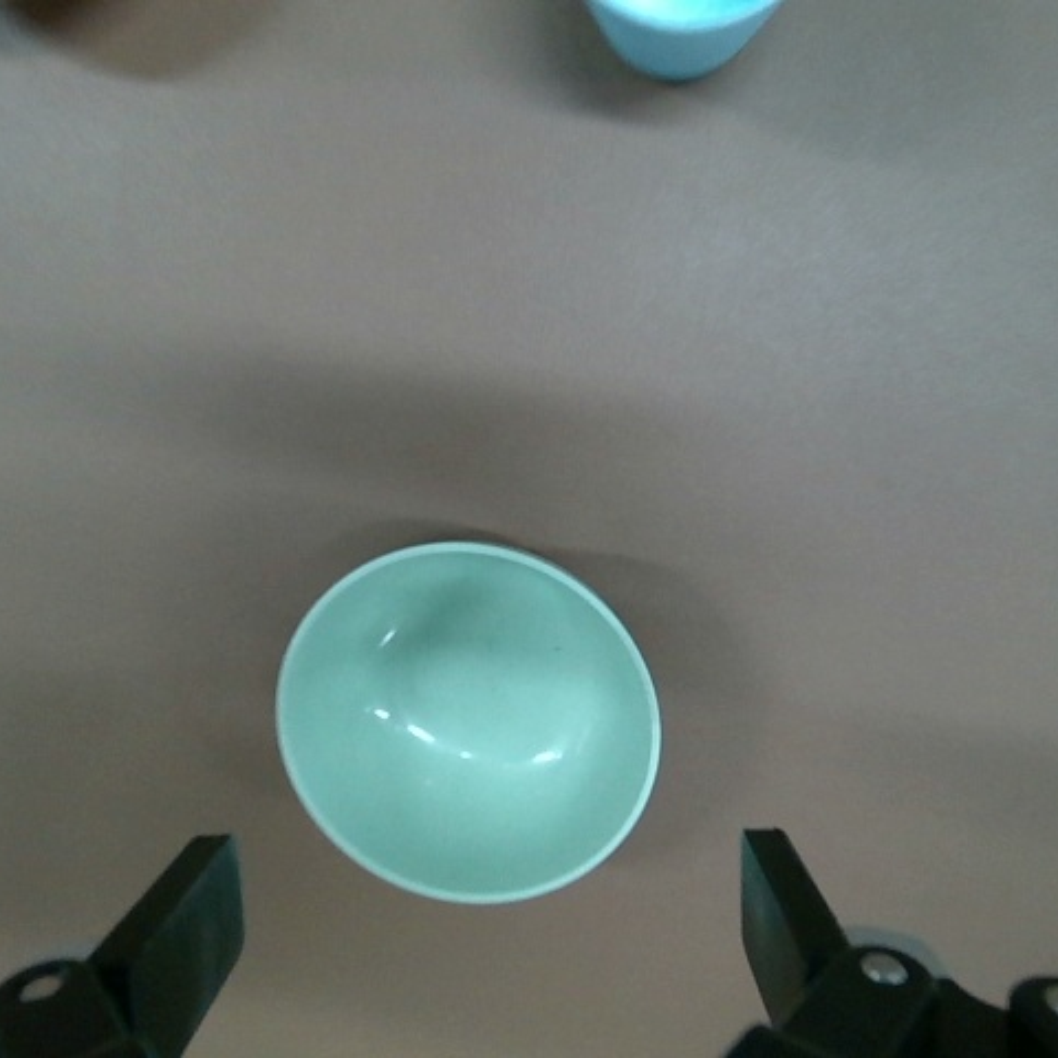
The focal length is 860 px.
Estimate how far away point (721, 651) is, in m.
0.332
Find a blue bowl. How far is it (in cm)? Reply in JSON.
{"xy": [664, 38], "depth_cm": 23.7}
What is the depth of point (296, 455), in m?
0.332
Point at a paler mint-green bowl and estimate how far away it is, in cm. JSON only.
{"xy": [468, 721], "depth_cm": 34.5}
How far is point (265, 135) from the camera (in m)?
0.307
